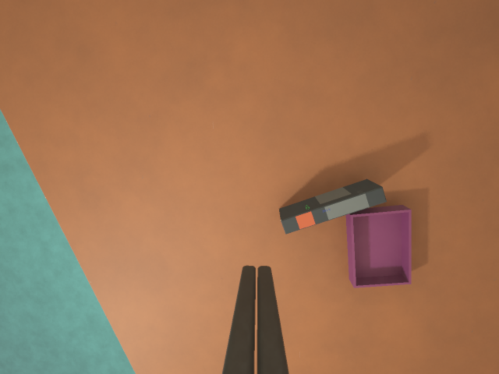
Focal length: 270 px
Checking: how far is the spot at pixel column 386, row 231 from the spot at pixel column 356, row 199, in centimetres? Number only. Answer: 7
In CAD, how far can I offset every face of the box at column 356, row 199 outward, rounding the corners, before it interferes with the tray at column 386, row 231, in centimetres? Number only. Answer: 1
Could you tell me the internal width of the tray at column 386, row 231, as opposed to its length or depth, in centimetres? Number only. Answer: 5
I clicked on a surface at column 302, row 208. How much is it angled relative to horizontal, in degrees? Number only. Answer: 90
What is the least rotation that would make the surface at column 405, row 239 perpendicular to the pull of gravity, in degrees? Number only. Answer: 87
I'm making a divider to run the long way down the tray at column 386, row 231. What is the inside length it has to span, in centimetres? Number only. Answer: 7
